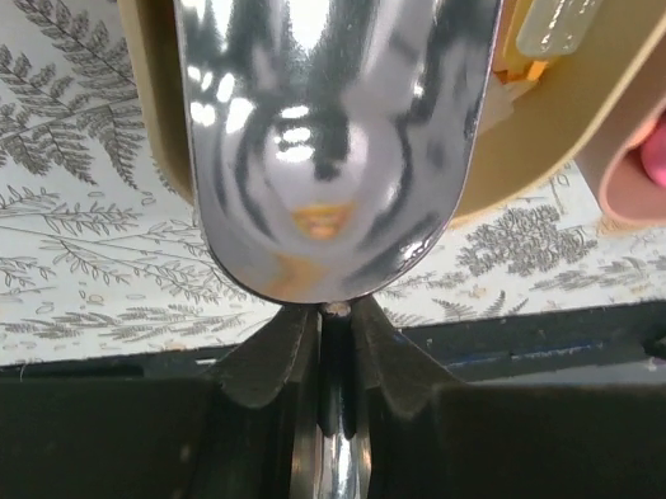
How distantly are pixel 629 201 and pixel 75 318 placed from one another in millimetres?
235

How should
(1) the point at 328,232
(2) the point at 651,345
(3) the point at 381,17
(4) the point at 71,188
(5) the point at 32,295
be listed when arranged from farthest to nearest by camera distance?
(2) the point at 651,345
(5) the point at 32,295
(4) the point at 71,188
(1) the point at 328,232
(3) the point at 381,17

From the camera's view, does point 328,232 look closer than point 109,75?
Yes

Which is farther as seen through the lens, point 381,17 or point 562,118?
point 562,118

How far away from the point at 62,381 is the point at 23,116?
133 millimetres

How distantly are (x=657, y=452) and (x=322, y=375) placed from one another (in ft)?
0.27

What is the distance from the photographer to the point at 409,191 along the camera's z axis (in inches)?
4.04

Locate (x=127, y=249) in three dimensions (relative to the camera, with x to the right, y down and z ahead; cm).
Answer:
(-8.1, 0.0, 19.7)

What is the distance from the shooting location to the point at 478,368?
0.41 meters

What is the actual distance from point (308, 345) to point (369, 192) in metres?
0.03

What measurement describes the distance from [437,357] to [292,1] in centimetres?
33.3

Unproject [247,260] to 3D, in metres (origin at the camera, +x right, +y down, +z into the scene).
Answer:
(-0.018, 0.002, 0.103)

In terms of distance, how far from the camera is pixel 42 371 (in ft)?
0.90

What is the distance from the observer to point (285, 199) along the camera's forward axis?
97 millimetres

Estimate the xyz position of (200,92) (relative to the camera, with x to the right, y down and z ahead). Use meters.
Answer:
(-0.022, -0.026, 0.082)

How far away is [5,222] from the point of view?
0.569 ft

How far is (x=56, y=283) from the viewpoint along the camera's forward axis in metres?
0.21

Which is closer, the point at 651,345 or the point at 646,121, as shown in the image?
the point at 646,121

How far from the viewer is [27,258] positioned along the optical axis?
191 mm

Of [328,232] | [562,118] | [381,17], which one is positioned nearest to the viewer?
[381,17]

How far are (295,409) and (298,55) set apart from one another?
5.7cm

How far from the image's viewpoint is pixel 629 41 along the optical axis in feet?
0.35

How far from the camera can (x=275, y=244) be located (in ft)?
0.33
